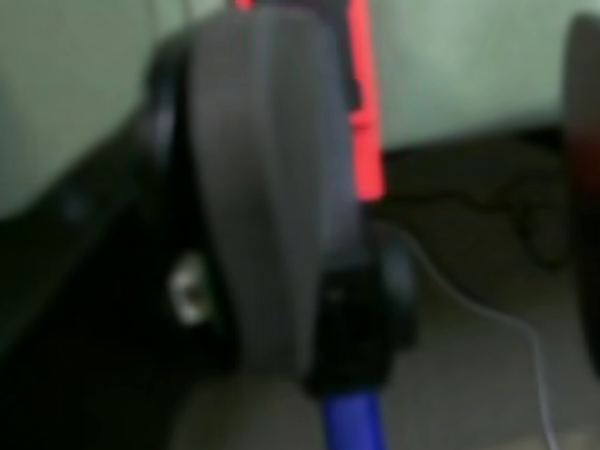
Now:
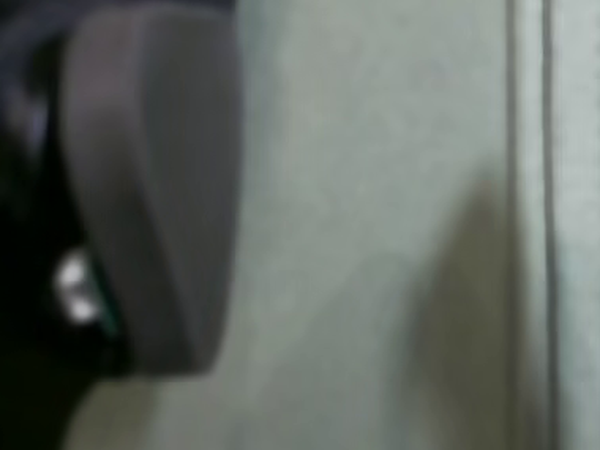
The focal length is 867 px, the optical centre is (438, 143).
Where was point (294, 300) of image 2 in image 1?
out of view
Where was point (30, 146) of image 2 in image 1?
on the gripper
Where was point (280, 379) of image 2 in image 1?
out of view
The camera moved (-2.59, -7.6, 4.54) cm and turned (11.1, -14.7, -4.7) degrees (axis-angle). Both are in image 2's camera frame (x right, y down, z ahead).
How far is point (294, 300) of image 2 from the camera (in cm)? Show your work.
In image 1: out of view, so can't triangulate
Depth ≈ 16.5 cm
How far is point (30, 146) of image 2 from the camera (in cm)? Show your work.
In image 1: it moves with the camera, so can't triangulate
Depth ≈ 8.0 cm
